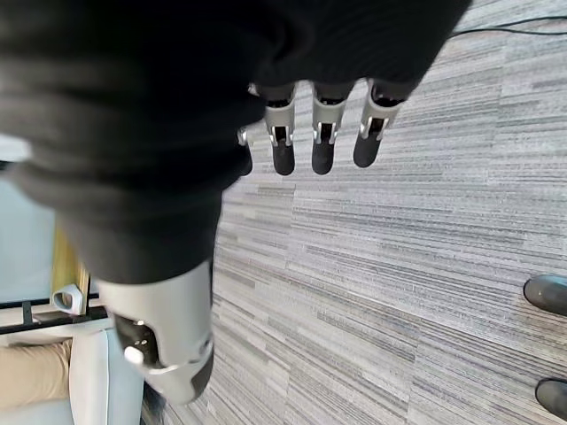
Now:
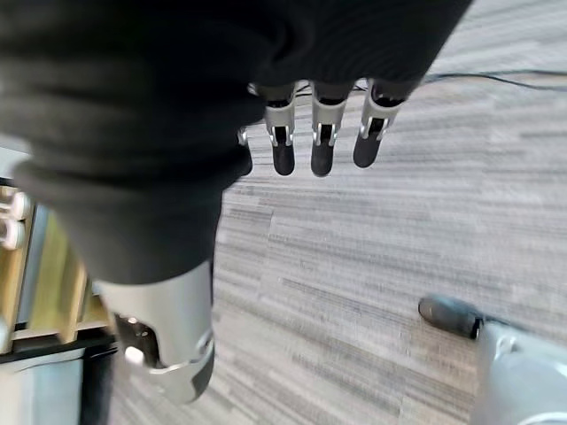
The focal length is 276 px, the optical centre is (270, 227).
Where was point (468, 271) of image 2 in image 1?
[479, 225]
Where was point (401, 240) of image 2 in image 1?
[415, 201]
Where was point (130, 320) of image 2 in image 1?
on the gripper
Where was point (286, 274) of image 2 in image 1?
[309, 242]
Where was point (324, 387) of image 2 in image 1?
[346, 340]
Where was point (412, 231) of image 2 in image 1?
[425, 191]
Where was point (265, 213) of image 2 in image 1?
[288, 188]
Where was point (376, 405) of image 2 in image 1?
[393, 355]
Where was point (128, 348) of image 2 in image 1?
on the gripper
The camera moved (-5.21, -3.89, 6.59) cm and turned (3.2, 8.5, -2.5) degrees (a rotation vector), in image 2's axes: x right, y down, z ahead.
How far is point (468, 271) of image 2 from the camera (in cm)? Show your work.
In image 1: (479, 225)
Lens distortion: small
Corrected for the turn = (479, 225) rotated by (-3.2, -8.5, 2.5) degrees = (421, 247)
Disparity in x = 421 - 468 = -47 px
Pixels from centre = 421 - 270 = 151 px
Depth = (focal length * move right - pixels from centre * move ahead) / disparity = (276 * (-5.21) - 151 * 6.59) / (-47) = (-1437.96 - 995.09) / (-47) = -2433.05 / (-47) = 51.8 cm
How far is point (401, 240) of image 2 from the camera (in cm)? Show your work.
In image 1: (415, 201)
Lens distortion: small
Corrected for the turn = (415, 201) rotated by (-3.2, -8.5, 2.5) degrees = (366, 223)
Disparity in x = 366 - 401 = -35 px
Pixels from centre = 366 - 270 = 96 px
Depth = (focal length * move right - pixels from centre * move ahead) / disparity = (276 * (-5.21) - 96 * 6.59) / (-35) = (-1437.96 - 632.64) / (-35) = -2070.6 / (-35) = 59.2 cm
